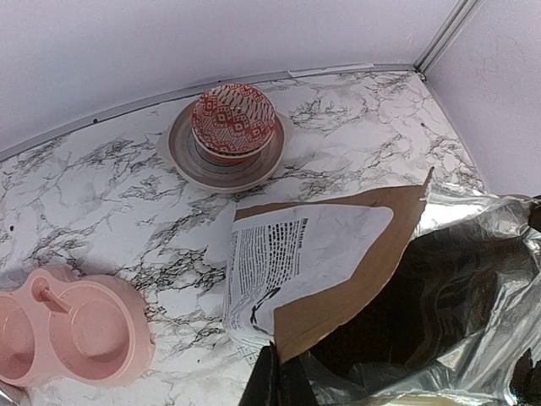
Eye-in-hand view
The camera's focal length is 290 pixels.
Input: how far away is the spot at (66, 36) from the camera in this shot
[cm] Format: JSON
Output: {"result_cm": 28.9}
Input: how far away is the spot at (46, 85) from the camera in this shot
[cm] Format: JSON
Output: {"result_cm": 33.9}
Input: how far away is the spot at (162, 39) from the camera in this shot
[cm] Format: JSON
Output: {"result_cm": 37.9}
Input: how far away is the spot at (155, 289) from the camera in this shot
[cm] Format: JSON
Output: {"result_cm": 36.3}
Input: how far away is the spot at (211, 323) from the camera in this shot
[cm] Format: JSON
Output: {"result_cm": 36.0}
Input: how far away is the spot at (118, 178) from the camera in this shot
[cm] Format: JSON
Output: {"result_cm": 40.9}
